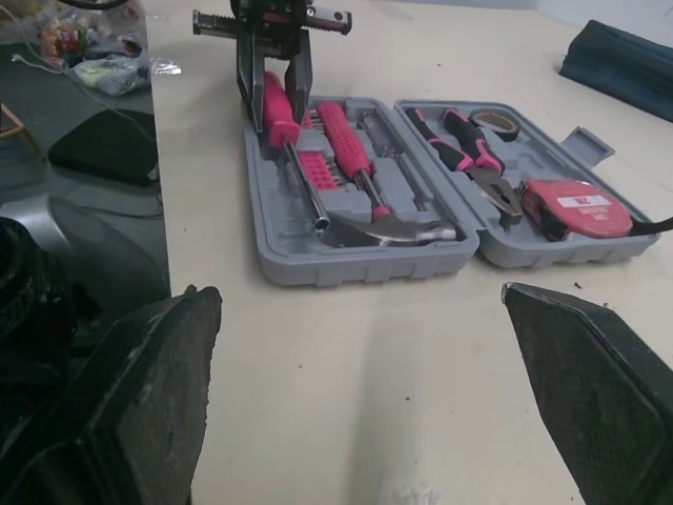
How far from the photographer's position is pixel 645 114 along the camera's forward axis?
47.9 cm

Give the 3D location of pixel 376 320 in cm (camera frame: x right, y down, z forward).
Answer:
(2.0, 3.1, 19.7)

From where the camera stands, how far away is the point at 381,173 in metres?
0.27

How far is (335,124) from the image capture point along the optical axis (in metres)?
0.30

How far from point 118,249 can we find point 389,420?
36.4 cm

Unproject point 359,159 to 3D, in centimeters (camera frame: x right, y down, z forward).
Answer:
(1.7, -6.4, 27.6)

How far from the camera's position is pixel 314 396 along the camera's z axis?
16.6cm

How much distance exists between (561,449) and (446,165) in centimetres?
24.6

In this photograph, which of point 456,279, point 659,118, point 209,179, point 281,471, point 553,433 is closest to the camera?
point 553,433

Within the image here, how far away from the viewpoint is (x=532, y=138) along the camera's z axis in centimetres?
34.6

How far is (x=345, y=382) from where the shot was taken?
17.2 centimetres

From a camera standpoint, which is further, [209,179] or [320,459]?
[209,179]

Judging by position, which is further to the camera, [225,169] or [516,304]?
[225,169]

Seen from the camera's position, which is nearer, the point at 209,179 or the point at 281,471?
the point at 281,471

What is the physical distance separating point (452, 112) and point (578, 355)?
0.32m

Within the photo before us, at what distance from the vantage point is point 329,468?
0.15 m

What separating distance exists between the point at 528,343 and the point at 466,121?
11.48 inches

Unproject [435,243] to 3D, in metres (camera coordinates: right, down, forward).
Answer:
(0.053, -0.006, 0.216)

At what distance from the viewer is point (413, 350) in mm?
187

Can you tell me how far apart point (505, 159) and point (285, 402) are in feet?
0.81

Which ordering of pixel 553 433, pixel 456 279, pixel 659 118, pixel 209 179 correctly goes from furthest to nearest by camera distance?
1. pixel 659 118
2. pixel 209 179
3. pixel 456 279
4. pixel 553 433

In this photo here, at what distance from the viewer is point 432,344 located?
0.627 feet

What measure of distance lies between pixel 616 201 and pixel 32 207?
46.3 cm
